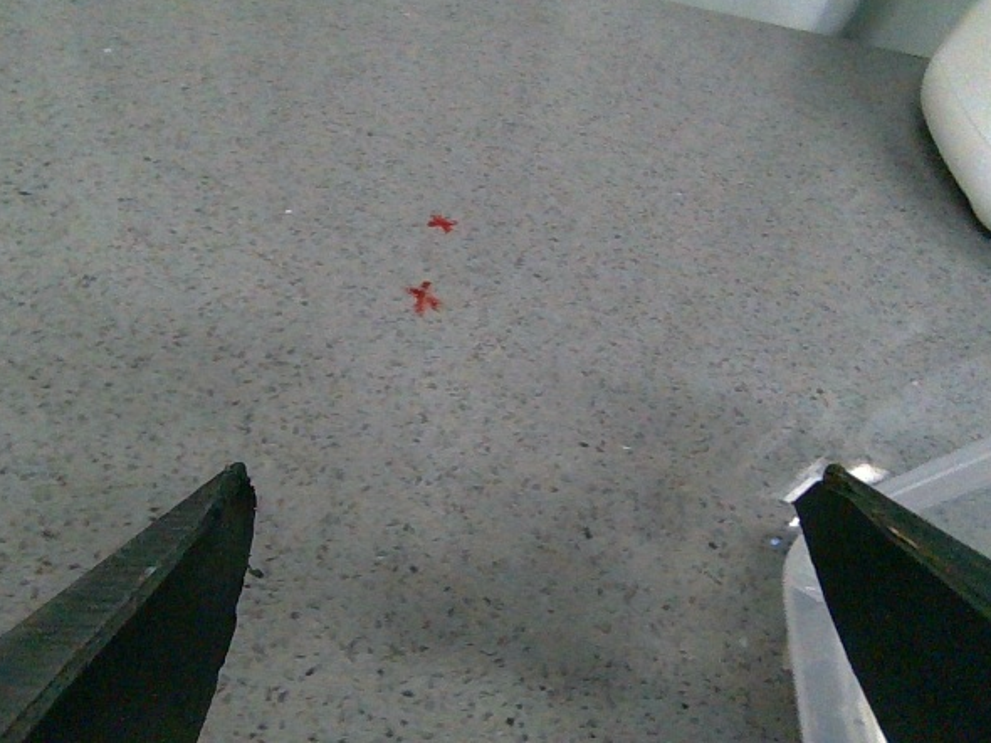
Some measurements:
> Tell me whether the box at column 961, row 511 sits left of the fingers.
Nope
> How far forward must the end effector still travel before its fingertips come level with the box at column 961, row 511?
Approximately 10.8 cm
